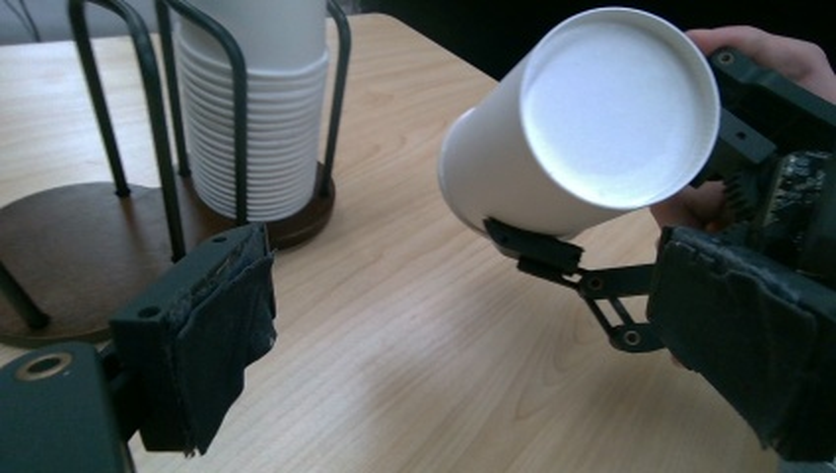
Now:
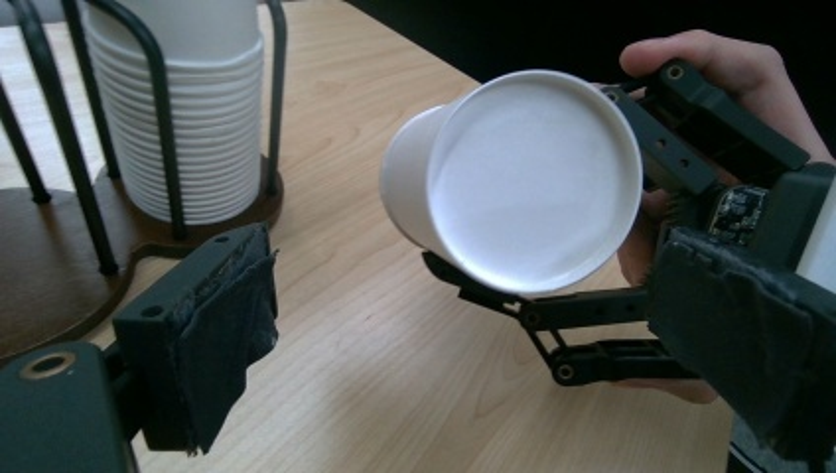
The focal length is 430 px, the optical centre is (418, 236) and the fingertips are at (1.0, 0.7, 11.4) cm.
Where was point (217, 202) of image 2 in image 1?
[279, 200]
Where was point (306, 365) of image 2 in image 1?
[355, 358]
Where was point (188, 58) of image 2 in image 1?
[265, 67]
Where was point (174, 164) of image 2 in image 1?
[244, 164]
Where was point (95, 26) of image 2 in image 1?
[186, 37]
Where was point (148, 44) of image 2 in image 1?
[234, 54]
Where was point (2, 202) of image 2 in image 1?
[90, 194]
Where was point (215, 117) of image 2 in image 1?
[284, 121]
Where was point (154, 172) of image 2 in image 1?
[225, 171]
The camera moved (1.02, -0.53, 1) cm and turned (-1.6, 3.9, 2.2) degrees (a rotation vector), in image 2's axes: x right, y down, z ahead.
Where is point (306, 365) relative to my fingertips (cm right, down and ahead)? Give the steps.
Same point in image 1: (355, 358)
Lens distortion: small
With the camera's turn undone = (355, 358) rotated by (1.6, -3.9, -2.2) degrees = (330, 349)
Shift in x = 330 - 306 = 24 px
Pixels from centre = 330 - 418 = -88 px
Depth = (focal length * move right - pixels from centre * move ahead) / shift = (430 * 1.02 - (-88) * 1) / 24 = (438.6 - (-88)) / 24 = 526.6 / 24 = 21.9 cm
Right of the camera = (x - centre x) * depth / focal length = (306 - 418) * 21.9 / 430 = -5.7 cm
Down from the camera = (y - centre y) * depth / focal length = (365 - 236) * 21.9 / 430 = 6.6 cm
Offset = (right, down, depth) - fingertips = (-5.7, 6.6, 21.9) - (1.0, 0.7, 11.4) = (-6.7, 5.9, 10.5) cm
Between the fingers? no
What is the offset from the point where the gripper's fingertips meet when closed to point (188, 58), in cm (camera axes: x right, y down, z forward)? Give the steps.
Same point in image 1: (265, 67)
Lens distortion: small
With the camera's turn undone = (265, 67) rotated by (1.6, -3.9, -2.2) degrees = (222, 55)
Shift in x = 222 - 188 = 34 px
Pixels from centre = 222 - 418 = -196 px
Depth = (focal length * move right - pixels from centre * move ahead) / shift = (430 * 1.02 - (-196) * 1) / 34 = (438.6 - (-196)) / 34 = 634.6 / 34 = 18.7 cm
Right of the camera ~ -10.1 cm
Down from the camera ~ -7.9 cm
Offset = (right, down, depth) - fingertips = (-10.1, -7.9, 18.7) - (1.0, 0.7, 11.4) = (-11.1, -8.6, 7.3) cm
Between the fingers? no
